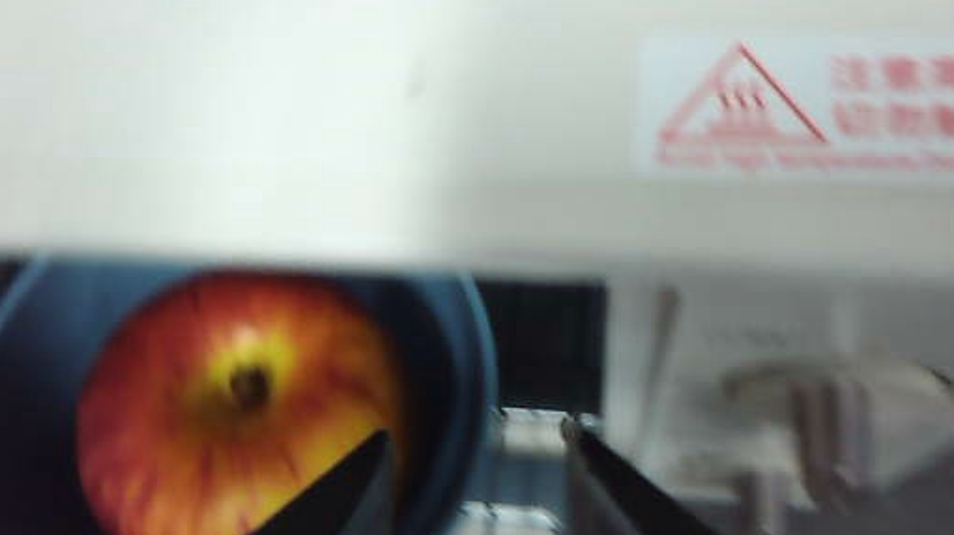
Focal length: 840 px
The distance separating the apple seen at x=231, y=414 from the fingertips is six centimetres.
The horizontal offset in the image from the tool tip to the bowl seen at x=14, y=442 is eleven centimetres to the left.
Along the gripper's pointing direction, the bowl seen at x=14, y=442 lies ahead of the fingertips by five centimetres.
